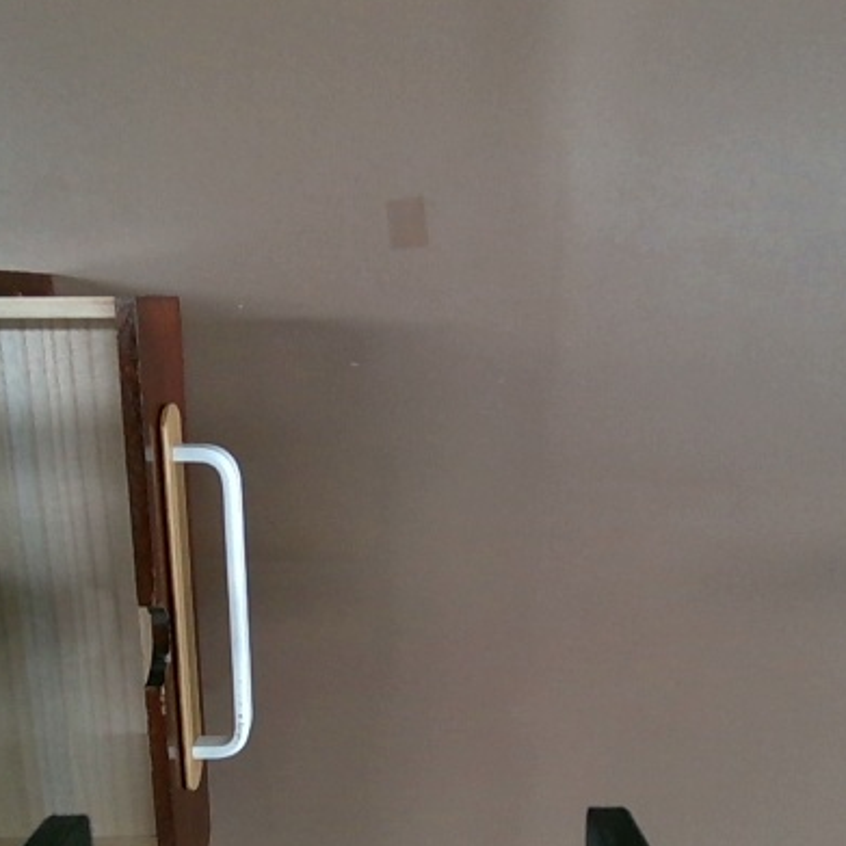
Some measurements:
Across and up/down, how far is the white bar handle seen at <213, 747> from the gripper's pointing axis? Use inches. Go 3.3in to the left and 4.5in down.
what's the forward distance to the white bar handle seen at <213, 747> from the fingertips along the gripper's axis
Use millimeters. Approx. 265mm.
